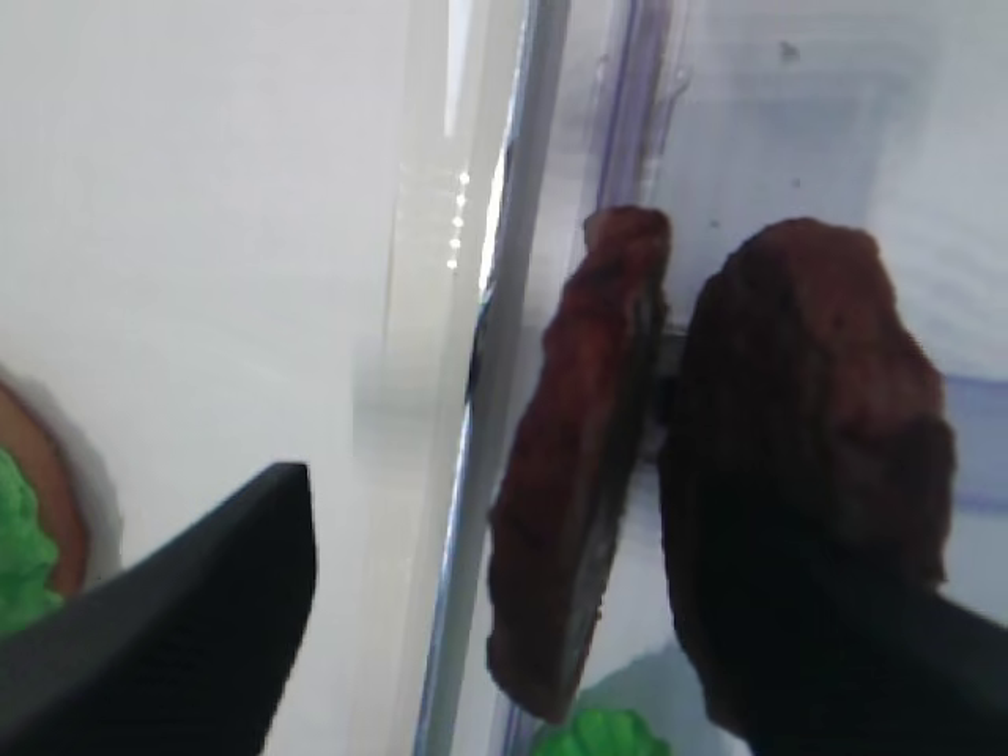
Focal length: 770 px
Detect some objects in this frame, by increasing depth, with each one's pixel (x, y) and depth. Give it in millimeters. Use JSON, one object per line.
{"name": "reddish-brown meat piece", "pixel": [558, 509], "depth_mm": 100}
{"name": "reddish-brown meat piece", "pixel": [800, 369], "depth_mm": 106}
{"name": "clear plastic container", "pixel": [733, 118], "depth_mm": 179}
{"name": "green plastic vegetable", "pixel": [29, 556], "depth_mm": 179}

